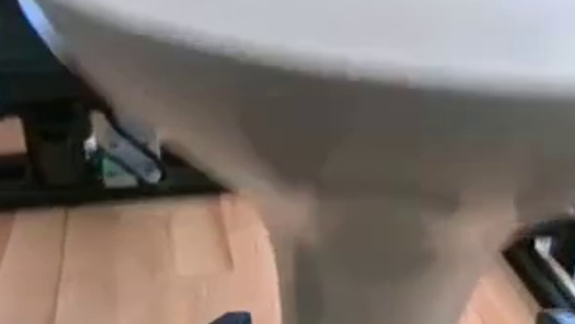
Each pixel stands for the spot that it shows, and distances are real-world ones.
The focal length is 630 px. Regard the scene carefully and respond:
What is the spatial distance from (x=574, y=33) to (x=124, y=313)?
44.0cm

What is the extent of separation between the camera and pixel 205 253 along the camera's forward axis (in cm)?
52.1

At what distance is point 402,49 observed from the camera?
6.3cm

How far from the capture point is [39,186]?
0.56 metres

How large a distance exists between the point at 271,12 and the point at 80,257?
1.584 feet

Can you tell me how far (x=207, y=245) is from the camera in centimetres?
52.9

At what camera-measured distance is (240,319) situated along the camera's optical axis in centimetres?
9.9

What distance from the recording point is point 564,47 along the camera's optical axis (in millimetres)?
63

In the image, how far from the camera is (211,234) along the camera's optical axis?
1.778ft

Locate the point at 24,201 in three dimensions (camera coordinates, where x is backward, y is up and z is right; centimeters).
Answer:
(-56.0, -3.6, -22.7)

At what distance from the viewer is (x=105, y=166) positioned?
0.58 metres

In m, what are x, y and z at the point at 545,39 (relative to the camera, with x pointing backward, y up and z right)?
(-0.063, 0.012, 0.026)

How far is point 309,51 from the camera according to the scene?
0.07 meters

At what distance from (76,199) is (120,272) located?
0.345 ft

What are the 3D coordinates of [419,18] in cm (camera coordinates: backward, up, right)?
(-6.4, 1.4, 1.3)
